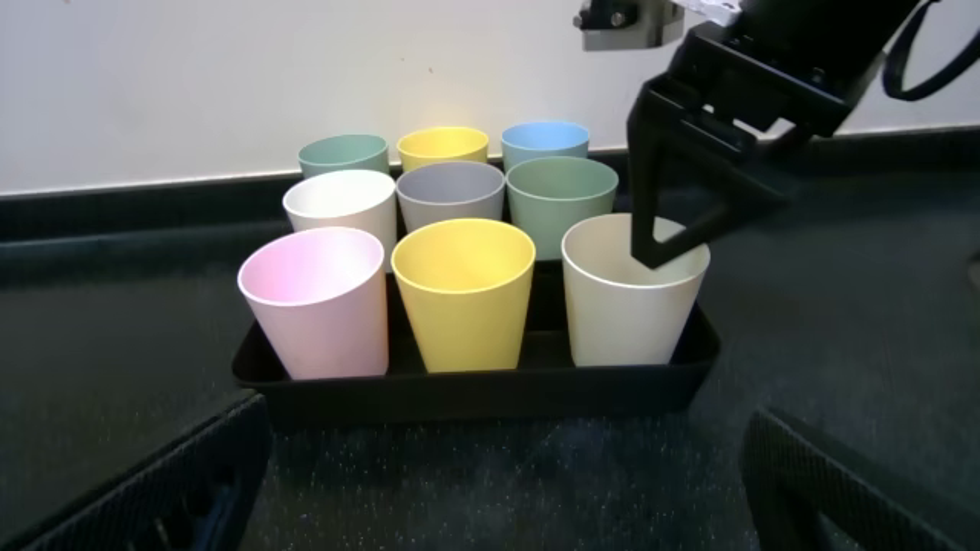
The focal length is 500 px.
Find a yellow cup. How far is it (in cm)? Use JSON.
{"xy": [464, 257], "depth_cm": 29.4}
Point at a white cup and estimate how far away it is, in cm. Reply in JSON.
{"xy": [628, 299], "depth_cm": 23.2}
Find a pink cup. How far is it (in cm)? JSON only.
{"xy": [311, 277], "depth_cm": 29.0}
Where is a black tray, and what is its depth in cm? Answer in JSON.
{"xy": [545, 389], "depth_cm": 26.0}
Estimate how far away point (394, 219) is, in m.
0.348
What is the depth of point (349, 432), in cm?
27.3
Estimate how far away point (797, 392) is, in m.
0.283
